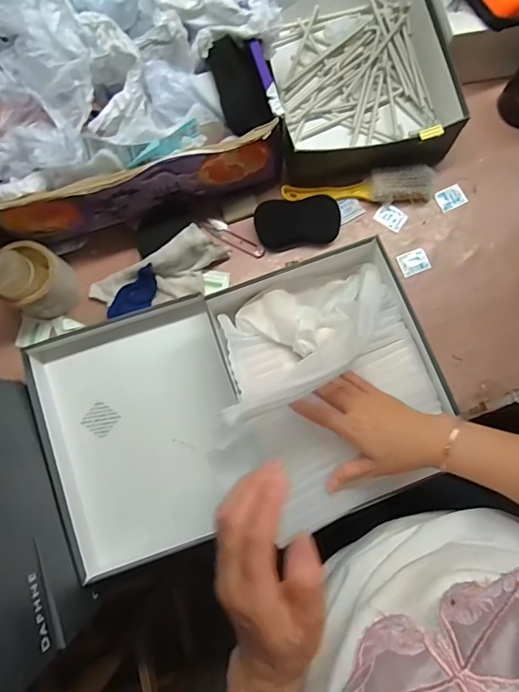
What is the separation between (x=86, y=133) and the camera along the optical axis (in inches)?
22.20

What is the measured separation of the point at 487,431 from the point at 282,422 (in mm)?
217

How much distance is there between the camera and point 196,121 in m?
0.547

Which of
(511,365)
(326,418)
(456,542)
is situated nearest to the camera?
(456,542)

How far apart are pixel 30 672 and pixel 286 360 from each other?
0.395 meters

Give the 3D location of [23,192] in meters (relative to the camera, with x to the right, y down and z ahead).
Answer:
(-0.286, -0.189, 0.556)

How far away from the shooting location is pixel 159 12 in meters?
0.511

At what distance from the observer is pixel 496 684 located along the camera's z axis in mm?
228

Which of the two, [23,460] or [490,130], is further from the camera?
[490,130]

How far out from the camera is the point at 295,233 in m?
0.656

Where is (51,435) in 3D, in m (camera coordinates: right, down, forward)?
(-0.267, 0.113, 0.604)

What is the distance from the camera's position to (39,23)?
485 millimetres

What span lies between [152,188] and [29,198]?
146 mm

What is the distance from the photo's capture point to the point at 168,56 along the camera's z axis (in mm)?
564

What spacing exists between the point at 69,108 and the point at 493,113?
620 millimetres

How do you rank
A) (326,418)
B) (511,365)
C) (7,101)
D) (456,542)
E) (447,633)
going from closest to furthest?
(447,633)
(456,542)
(326,418)
(7,101)
(511,365)

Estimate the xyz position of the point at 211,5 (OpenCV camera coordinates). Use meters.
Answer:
(-0.058, -0.417, 0.529)

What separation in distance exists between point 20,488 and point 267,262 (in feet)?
1.375

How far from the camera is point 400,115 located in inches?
26.88

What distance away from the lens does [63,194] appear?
54.6 cm

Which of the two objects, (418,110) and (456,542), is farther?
(418,110)

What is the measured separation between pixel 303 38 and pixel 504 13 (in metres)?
0.296

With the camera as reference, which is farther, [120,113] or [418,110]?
[418,110]
